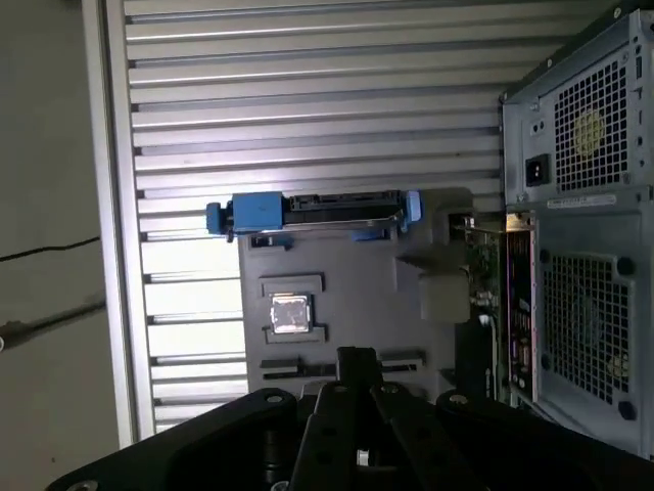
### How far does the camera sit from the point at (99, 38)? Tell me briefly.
It's roughly 36.4 centimeters from the lens.

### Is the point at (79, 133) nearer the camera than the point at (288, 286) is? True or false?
False.

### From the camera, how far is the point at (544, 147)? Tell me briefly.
Maybe 32.3 centimeters.

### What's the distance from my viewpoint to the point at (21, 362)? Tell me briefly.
Somewhere near 119.7 centimeters.

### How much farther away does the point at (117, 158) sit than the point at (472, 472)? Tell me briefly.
It's 30.3 centimeters farther away.

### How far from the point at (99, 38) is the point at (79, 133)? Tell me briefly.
My estimate is 95.7 centimeters.

